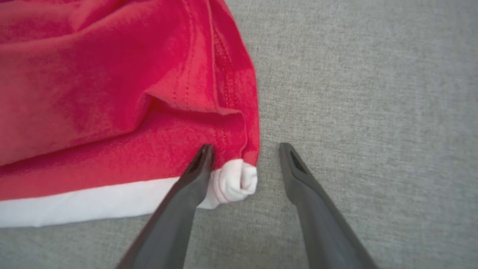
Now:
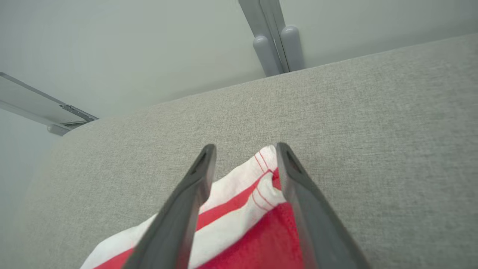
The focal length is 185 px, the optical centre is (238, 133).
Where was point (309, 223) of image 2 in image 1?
on the gripper
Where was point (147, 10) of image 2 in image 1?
out of view
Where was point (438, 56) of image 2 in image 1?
out of view
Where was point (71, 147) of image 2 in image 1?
out of view
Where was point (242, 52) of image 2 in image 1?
out of view
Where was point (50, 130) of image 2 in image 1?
out of view
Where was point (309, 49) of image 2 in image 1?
out of view
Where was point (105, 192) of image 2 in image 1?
out of view
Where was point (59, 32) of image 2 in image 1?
out of view
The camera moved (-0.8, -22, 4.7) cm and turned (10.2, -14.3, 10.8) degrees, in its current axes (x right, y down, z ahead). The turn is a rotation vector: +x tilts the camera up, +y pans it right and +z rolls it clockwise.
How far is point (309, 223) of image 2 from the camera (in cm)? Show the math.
Match in image 1: it moves with the camera, so can't triangulate
Estimated depth ~ 6.5 cm
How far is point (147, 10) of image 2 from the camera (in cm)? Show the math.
Match in image 1: out of view, so can't triangulate
Estimated depth ~ 41.3 cm
